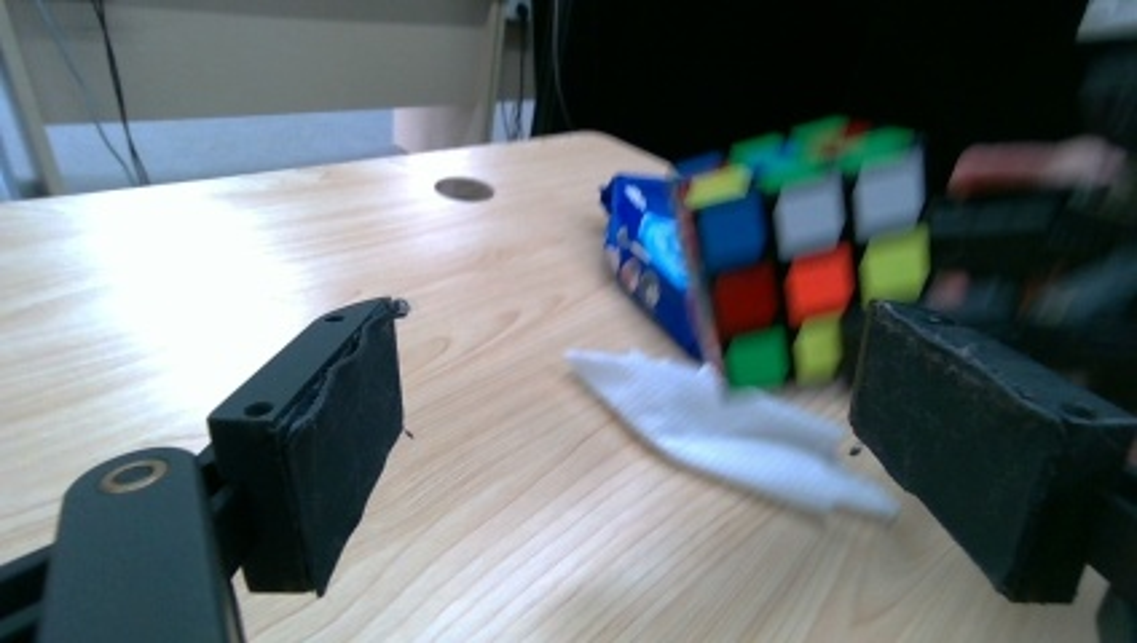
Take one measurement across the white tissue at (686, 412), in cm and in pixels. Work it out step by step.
True span ≈ 16.9 cm
Endpoints: (569, 361), (897, 504)
Span in pixels = sqrt((897 - 569)^2 + (504 - 361)^2) = 358 px
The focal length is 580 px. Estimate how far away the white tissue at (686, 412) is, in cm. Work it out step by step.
Depth = focal length * true span / span in pixels = 580 * 16.9 / 358 = 27.4 cm
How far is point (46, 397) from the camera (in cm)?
23.6
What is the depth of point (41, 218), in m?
0.34
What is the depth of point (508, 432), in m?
0.27
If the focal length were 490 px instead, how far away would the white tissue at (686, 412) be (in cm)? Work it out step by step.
Depth = focal length * true span / span in pixels = 490 * 16.9 / 358 = 23.1 cm
